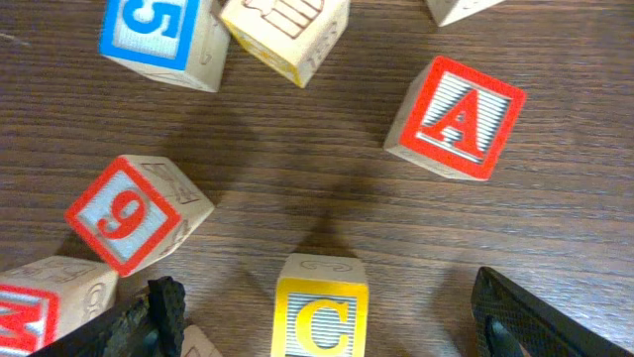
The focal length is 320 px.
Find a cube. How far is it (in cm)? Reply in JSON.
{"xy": [322, 293], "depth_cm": 10.2}
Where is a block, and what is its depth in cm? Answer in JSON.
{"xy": [142, 207], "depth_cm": 10.5}
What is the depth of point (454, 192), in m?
0.128
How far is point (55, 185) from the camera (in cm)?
14.0
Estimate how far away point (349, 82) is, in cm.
12.9
